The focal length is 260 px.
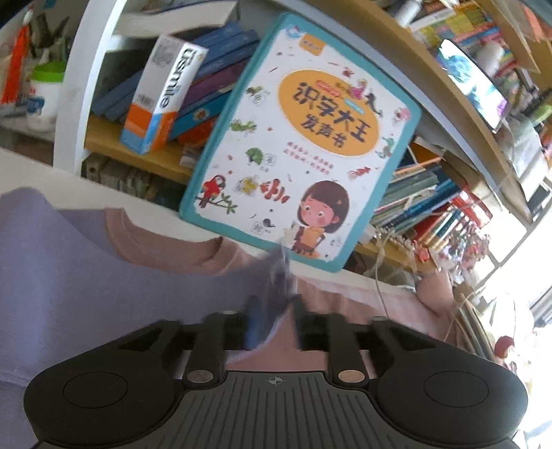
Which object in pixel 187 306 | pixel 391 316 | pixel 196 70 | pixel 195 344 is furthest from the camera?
pixel 391 316

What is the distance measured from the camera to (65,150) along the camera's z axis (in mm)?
218

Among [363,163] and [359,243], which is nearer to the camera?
[363,163]

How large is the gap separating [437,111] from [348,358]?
1.552 feet

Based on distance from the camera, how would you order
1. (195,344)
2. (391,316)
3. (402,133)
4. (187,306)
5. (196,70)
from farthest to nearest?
(391,316), (402,133), (196,70), (187,306), (195,344)

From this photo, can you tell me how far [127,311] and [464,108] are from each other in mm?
452

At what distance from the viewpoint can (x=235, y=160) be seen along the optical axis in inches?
10.89

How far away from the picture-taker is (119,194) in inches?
10.39

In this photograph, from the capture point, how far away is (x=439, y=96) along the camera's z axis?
297mm

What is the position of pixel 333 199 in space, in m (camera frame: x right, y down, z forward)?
(0.074, -0.051, 0.325)

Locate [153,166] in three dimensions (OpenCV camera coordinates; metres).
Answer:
(-0.148, -0.086, 0.277)

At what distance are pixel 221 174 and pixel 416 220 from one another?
1.321 ft

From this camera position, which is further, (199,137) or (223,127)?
(199,137)

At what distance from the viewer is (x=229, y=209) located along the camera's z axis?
29.6 centimetres

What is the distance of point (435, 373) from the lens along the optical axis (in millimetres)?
54

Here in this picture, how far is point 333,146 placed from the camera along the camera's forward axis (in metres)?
0.297

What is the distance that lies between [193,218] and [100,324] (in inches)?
6.76

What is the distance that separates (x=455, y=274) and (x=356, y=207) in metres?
0.428

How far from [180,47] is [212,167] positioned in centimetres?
14.1

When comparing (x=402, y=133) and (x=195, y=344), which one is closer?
(x=195, y=344)

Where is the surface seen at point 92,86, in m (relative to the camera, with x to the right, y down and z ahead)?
(-0.200, -0.165, 0.191)

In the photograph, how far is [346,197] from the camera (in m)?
0.328

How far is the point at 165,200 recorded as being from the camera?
1.001 feet
